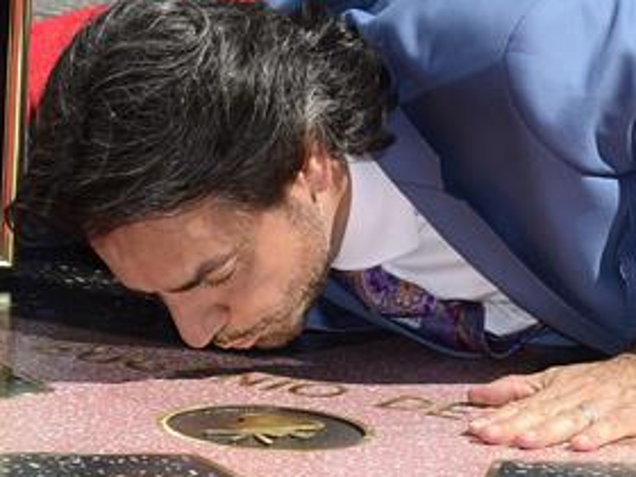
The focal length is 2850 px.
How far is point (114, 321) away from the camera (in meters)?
3.61

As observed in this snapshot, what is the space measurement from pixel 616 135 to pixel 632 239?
6.9 inches

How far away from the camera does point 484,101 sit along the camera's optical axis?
3079 millimetres

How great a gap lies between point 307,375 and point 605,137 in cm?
53

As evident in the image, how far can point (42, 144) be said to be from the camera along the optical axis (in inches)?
121

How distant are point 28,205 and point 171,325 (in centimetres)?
55

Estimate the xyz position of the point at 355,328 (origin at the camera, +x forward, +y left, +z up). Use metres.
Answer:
(3.51, -0.05, -0.11)

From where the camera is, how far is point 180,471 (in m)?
3.02

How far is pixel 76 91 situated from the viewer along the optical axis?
305 centimetres

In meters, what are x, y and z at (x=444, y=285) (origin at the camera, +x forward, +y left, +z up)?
(3.37, -0.15, -0.06)

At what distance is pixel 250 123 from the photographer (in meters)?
3.04

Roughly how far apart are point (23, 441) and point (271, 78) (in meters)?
0.48

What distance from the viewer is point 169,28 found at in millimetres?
3066

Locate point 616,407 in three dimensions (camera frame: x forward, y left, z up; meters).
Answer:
(3.11, -0.33, -0.19)

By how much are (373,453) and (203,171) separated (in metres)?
0.36

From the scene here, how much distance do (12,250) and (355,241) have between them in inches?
24.7

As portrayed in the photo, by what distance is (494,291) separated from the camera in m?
3.40

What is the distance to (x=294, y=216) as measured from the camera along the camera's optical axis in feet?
10.2
